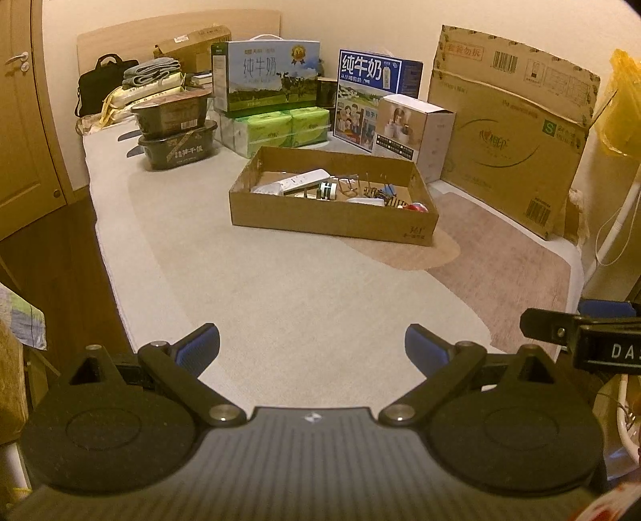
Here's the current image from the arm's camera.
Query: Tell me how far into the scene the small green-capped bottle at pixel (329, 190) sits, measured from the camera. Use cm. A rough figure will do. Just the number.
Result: 56
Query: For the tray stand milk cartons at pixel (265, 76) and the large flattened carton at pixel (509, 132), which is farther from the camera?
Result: tray stand milk cartons
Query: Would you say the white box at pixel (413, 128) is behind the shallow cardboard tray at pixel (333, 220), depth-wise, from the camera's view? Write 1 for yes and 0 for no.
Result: 1
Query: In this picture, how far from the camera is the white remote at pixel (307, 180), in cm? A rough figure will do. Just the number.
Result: 59
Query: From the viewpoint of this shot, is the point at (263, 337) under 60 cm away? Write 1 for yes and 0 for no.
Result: 1
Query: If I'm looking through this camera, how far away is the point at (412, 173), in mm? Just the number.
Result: 610
